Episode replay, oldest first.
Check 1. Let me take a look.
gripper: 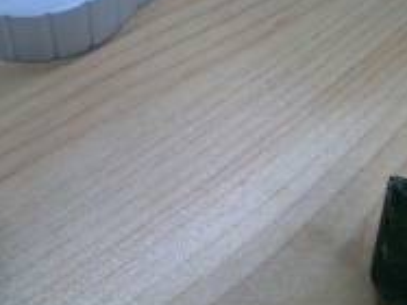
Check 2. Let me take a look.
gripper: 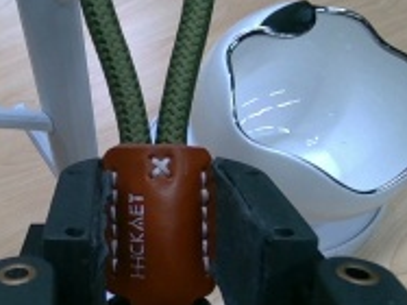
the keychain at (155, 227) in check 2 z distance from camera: 0.095 m
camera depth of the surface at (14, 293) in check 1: 0.089 m
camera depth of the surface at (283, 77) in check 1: 0.128 m
